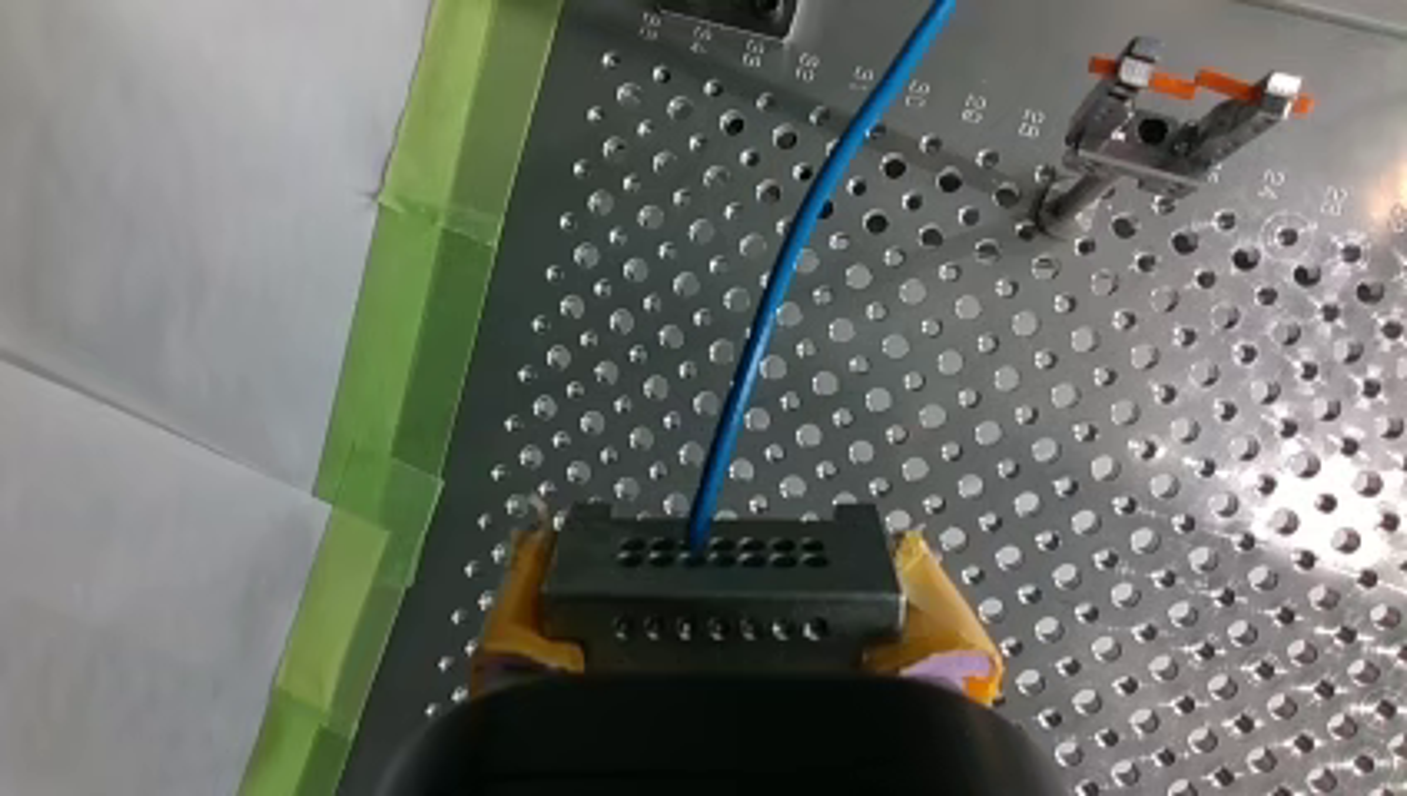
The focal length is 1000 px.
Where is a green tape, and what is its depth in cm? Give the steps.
Position in the image: (462, 140)
Edge pixels: (341, 382), (457, 411)
Span in pixels = √((457 - 341)² + (411 - 382)²) = 120 px
Actual span ≈ 4.9 cm
Depth = focal length × actual span / span in pixels = 1000 × 4.9 / 120 = 40.8 cm
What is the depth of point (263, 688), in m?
0.414
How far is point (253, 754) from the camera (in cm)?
41.6
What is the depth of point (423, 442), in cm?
39.2
